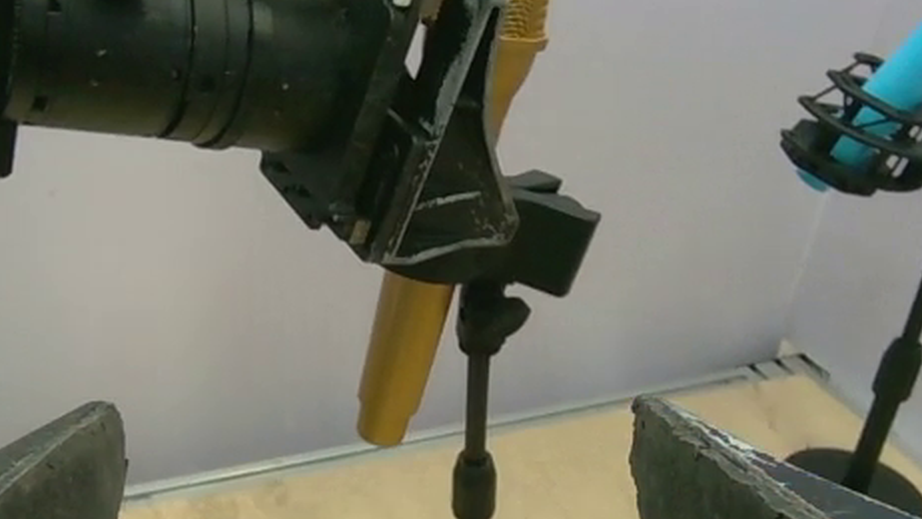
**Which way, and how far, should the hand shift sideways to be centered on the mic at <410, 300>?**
right by 0.016m

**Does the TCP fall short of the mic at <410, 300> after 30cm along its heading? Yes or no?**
no

